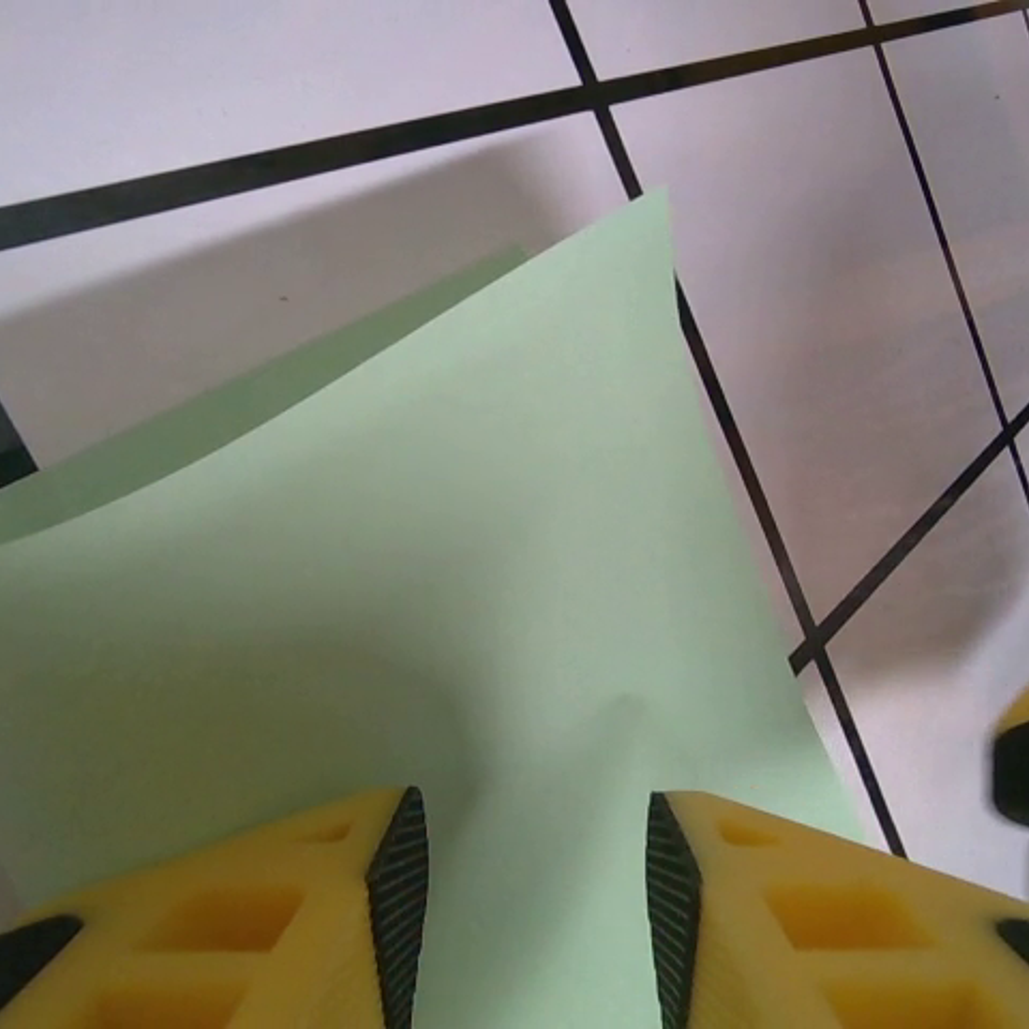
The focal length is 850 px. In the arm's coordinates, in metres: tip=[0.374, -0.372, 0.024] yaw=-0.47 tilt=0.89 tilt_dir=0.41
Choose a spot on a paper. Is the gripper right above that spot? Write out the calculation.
Paper: at (453, 569)
Where the gripper would land: (467, 813)
Offset right in the image ≈ -0.004 m
Offset up in the image ≈ 0.030 m
Image right, in the arm's axes = (cos(yaw), sin(yaw)) = (cos(-0.47), sin(-0.47)) = (0.892, -0.453)
Image up, in the arm's axes = (-sin(yaw), cos(yaw)) = (0.453, 0.892)
Move = offset right · image right + offset up · image up = -0.004 · (0.892, -0.453) + 0.030 · (0.453, 0.892) = (0.010, 0.029) m
Target = tip + move = (0.374, -0.372) + (0.010, 0.029) = (0.384, -0.343) m
Distance to move = √(0.010² + 0.029²) = 0.031 m
Lined up (within 0.02 m)? 0.031 ≥ 0.02, so no
